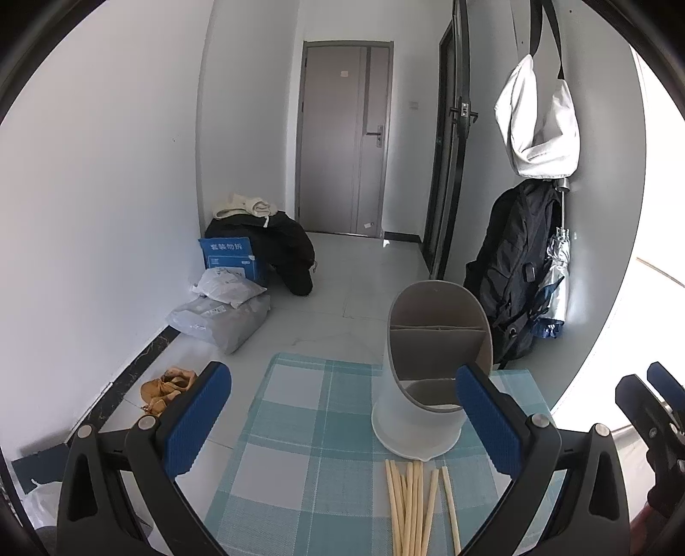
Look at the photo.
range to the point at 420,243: 2366 mm
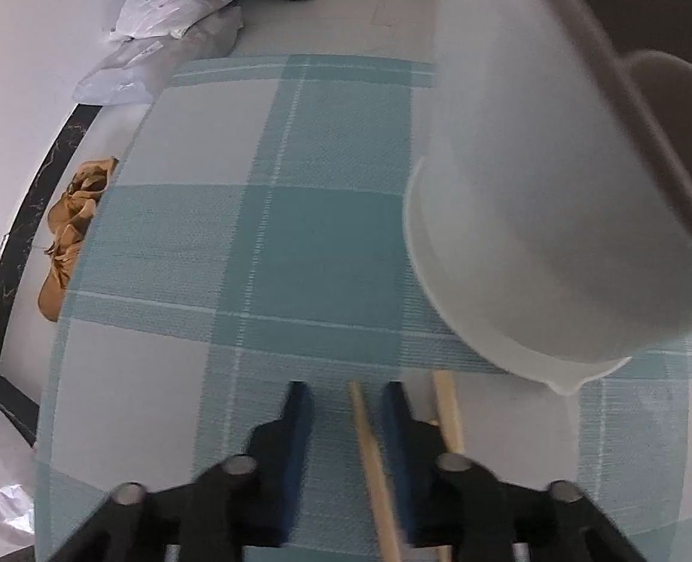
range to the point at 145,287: 142 mm
